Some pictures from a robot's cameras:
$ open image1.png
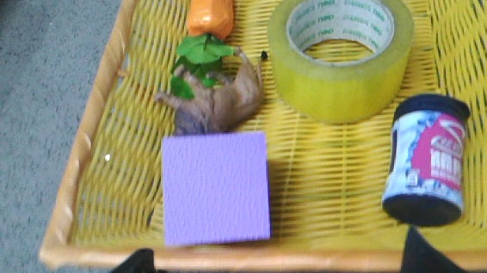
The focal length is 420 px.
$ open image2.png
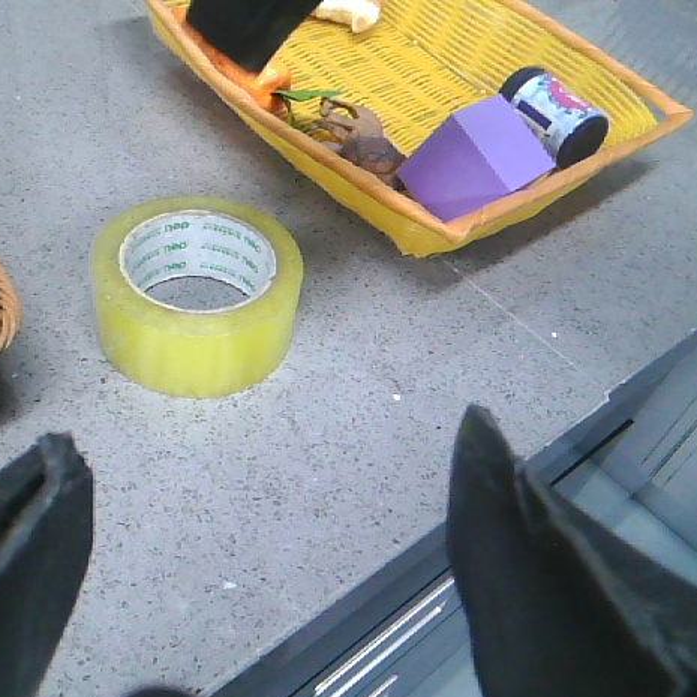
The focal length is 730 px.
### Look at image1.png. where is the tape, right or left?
Right.

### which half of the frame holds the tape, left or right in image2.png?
Left.

